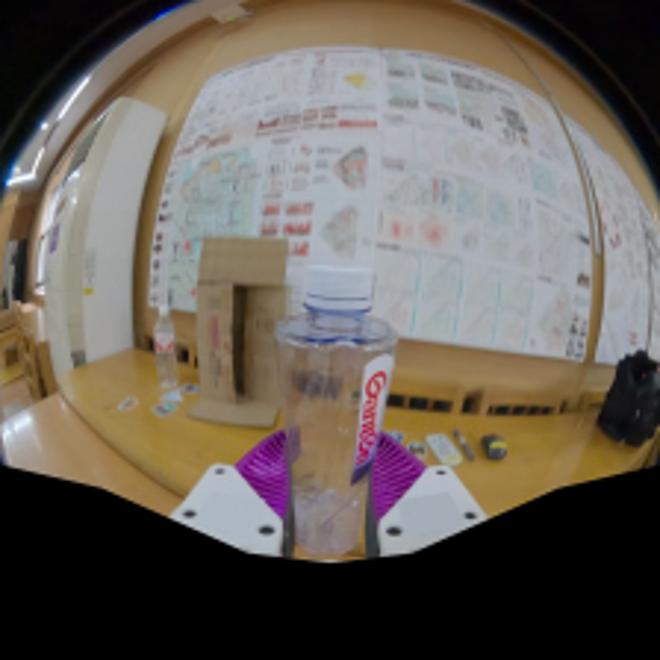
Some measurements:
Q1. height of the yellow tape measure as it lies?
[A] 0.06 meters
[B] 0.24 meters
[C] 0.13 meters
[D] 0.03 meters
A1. [D]

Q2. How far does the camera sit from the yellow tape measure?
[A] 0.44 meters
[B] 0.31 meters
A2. [A]

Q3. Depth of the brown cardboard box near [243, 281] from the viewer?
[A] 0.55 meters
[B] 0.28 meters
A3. [A]

